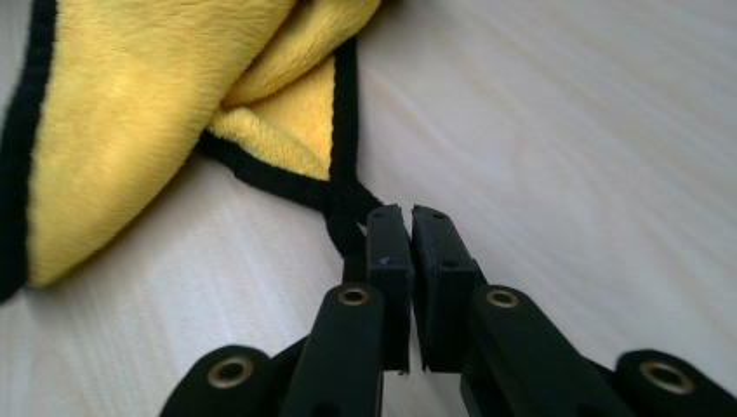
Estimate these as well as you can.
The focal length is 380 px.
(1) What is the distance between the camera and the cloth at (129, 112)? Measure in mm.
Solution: 121 mm
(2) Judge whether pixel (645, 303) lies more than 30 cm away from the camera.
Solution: no
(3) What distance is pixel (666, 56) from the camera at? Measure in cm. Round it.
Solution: 16 cm
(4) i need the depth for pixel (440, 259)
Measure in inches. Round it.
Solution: 3 in
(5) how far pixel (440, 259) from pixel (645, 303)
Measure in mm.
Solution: 84 mm
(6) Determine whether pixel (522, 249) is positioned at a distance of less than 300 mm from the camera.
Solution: yes
